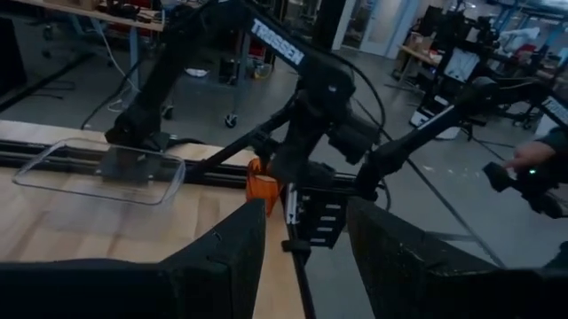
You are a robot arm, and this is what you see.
Prompt: Compared with the surface at x=334, y=267, is the surface at x=315, y=89 farther from the camera?
A. Yes
B. No
Response: B.

Prompt: Farther one, the surface at x=26, y=35 or the surface at x=327, y=212?
A. the surface at x=327, y=212
B. the surface at x=26, y=35
Response: B.

Prompt: Measure the surface at x=169, y=54 to the surface at x=334, y=267, straight line.
A. 1.501m
B. 0.348m
C. 0.167m
D. 0.722m
Response: A.

Prompt: Where along the depth axis is the surface at x=416, y=46, counting from the camera?
A. 10.995m
B. 2.278m
C. 5.005m
D. 1.037m
Response: C.

